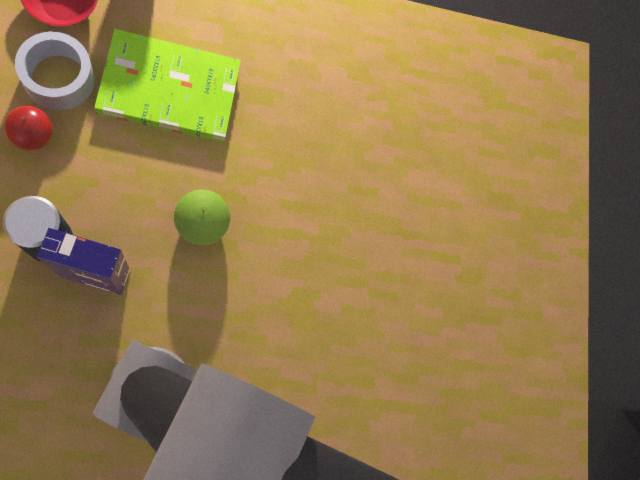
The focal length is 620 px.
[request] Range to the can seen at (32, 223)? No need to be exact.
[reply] 772 millimetres
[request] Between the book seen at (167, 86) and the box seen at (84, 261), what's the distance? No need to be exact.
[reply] 340 millimetres
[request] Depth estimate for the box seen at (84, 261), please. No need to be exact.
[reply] 735 millimetres
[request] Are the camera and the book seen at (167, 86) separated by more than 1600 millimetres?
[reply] nope
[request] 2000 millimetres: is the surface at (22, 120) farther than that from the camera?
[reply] nope
